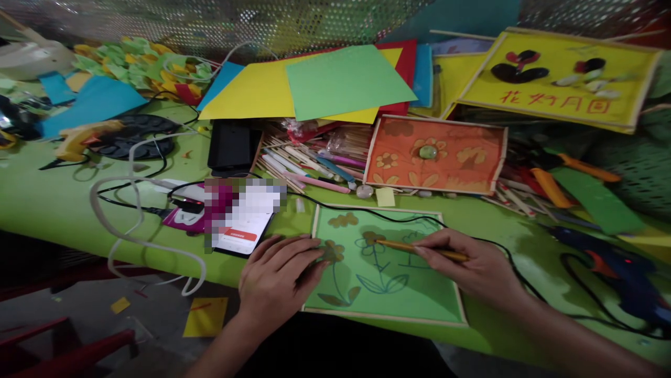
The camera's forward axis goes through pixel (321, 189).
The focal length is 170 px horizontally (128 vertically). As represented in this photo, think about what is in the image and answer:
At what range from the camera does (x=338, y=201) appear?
11.01 inches

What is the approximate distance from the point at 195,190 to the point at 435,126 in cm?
36.9

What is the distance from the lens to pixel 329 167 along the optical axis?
0.978ft

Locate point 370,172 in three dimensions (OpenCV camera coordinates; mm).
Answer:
(84, -39, 285)

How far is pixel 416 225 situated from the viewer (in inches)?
10.32

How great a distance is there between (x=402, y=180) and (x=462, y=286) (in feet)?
0.626

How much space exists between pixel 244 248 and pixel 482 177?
40.1 cm

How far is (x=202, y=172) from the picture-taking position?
31.0 cm

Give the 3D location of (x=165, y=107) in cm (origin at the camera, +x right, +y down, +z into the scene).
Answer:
(-38.2, -26.5, 40.6)

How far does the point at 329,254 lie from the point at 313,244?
34 mm

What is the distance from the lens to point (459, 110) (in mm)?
293

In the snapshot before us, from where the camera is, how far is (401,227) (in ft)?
0.849

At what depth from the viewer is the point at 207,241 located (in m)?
0.228

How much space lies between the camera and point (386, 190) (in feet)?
0.910

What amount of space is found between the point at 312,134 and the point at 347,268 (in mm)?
297

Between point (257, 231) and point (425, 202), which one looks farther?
point (425, 202)

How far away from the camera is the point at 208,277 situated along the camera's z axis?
231 mm

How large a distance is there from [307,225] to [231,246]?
0.380ft

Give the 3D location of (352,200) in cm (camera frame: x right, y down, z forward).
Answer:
(5.1, 2.6, 28.0)
